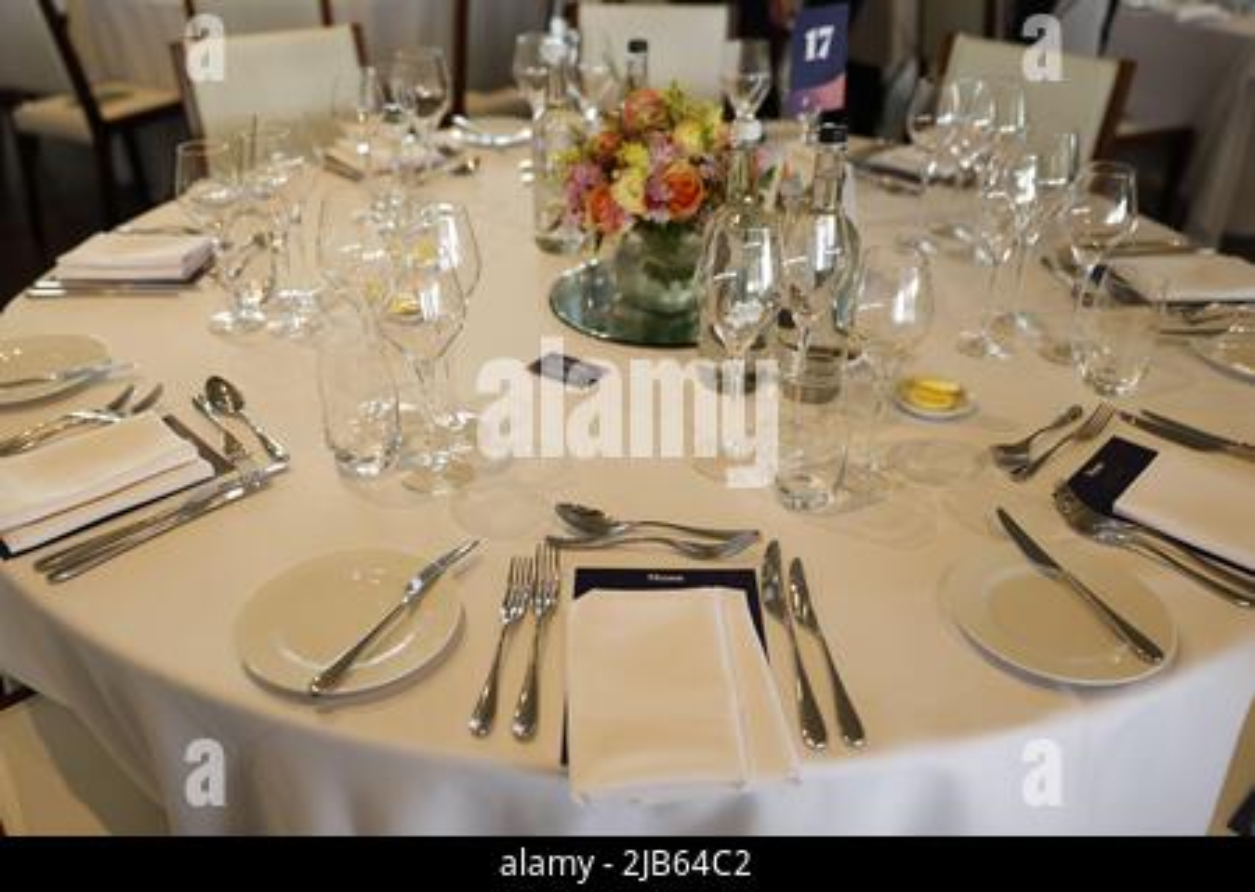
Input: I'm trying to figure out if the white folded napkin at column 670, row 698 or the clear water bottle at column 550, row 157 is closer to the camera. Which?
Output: white folded napkin
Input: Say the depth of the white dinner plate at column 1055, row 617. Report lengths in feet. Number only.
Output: 4.0
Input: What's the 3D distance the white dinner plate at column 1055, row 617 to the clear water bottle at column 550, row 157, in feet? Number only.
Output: 2.8
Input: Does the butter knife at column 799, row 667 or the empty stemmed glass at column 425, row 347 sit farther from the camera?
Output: empty stemmed glass
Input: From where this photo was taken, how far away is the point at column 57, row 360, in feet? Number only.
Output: 5.0
